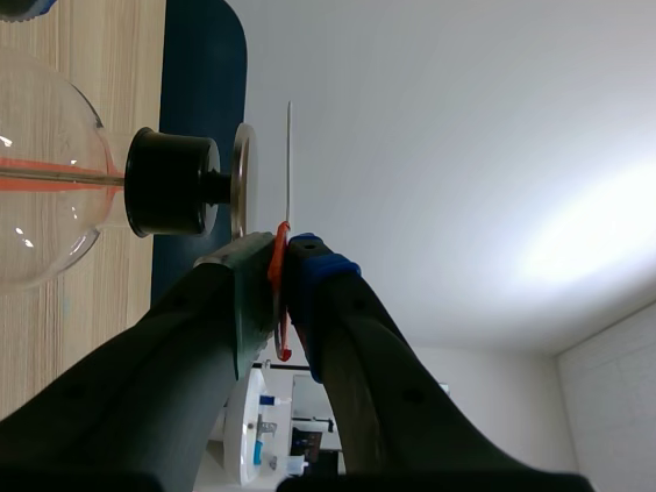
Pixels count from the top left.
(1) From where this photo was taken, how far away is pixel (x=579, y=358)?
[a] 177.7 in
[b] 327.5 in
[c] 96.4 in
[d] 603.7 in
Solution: c
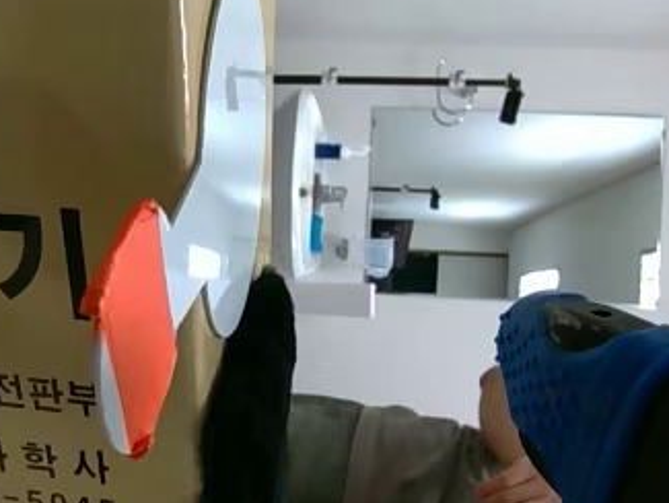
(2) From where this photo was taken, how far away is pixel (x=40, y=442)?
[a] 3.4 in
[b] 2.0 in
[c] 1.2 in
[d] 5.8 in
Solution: d
